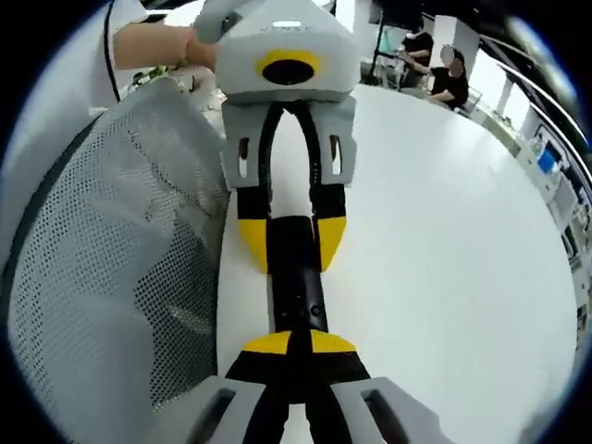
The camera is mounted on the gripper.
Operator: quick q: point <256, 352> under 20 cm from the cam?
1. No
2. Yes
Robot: 2.
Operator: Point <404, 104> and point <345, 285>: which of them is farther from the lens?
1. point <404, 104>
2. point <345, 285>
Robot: 1.
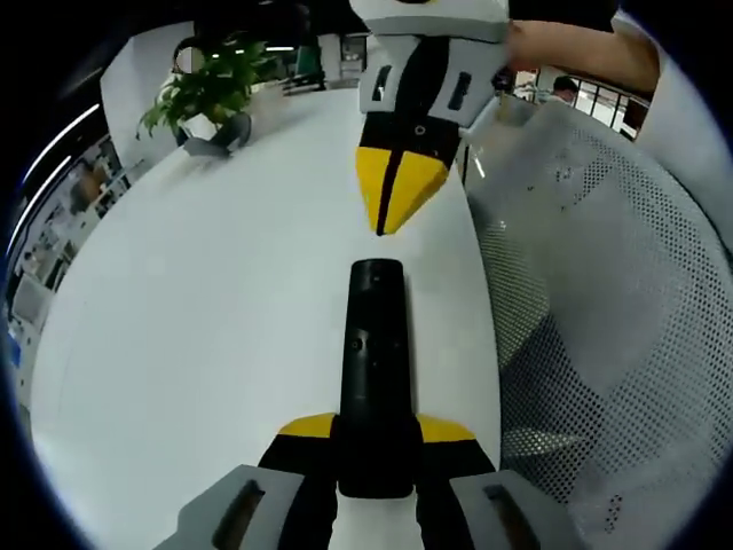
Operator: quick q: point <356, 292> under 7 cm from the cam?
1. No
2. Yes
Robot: 1.
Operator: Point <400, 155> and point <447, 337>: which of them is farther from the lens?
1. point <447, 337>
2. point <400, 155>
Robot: 1.
